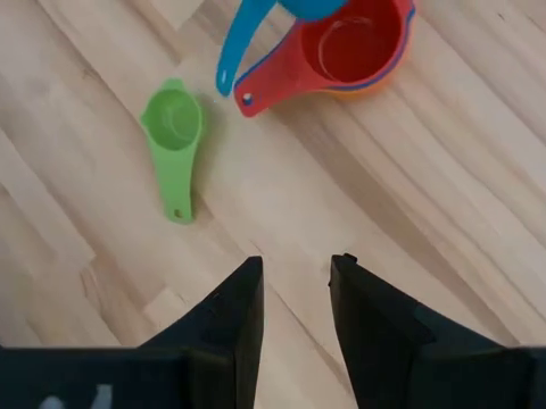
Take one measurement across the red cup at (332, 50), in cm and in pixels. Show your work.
True size ≈ 12.2 cm
Endpoints: (248, 70), (409, 33)
Size in the image = √((409 − 248)² + (70 − 33)²) = 165 px
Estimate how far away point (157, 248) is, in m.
0.39
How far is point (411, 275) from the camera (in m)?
0.32
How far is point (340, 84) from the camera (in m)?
0.27
